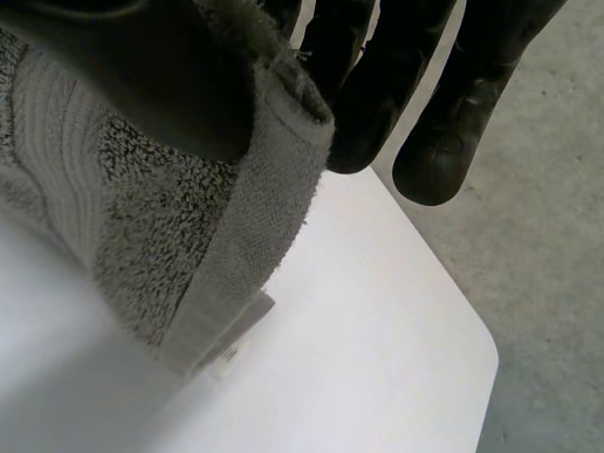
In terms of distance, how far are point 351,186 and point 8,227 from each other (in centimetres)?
47.3

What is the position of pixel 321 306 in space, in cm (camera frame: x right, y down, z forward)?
(1.9, 8.1, 48.0)

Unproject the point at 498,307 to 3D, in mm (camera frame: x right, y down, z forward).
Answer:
(306, 126, 737)

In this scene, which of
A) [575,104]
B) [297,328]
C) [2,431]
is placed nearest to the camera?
[2,431]

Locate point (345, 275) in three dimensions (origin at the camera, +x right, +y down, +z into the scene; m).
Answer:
(0.050, 0.057, 0.542)

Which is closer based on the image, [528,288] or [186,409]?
[186,409]

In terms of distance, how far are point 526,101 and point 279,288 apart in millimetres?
442

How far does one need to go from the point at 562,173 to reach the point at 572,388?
32.8 centimetres

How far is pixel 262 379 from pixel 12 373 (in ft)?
0.60

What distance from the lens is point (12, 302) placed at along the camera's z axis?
0.918 ft

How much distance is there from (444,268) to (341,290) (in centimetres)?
30.1

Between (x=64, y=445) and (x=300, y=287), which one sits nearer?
(x=64, y=445)

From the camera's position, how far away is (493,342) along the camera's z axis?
0.74 metres

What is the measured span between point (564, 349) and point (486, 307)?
12.1cm

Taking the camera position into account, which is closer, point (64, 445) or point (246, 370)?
point (64, 445)

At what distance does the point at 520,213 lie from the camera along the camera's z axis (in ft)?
2.23

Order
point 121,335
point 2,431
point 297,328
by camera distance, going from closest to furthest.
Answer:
point 2,431, point 121,335, point 297,328

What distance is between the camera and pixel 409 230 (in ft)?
2.43

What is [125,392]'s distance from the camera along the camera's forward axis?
0.981 feet

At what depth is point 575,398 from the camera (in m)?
0.72

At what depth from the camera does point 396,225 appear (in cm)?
71.8

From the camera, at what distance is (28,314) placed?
283 millimetres

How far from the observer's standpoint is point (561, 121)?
621 millimetres
